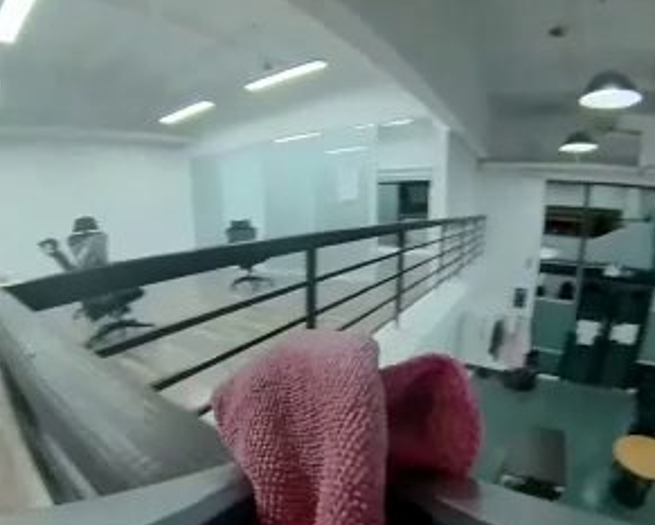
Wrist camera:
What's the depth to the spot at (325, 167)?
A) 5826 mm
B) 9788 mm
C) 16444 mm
A
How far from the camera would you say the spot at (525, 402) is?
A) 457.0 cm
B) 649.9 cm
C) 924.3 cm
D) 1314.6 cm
B
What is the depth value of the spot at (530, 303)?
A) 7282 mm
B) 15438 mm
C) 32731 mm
A
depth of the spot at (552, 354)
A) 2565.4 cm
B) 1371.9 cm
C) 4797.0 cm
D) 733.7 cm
D
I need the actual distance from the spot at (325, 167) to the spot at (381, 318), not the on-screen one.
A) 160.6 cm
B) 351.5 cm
B
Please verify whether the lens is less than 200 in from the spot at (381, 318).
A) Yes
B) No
A
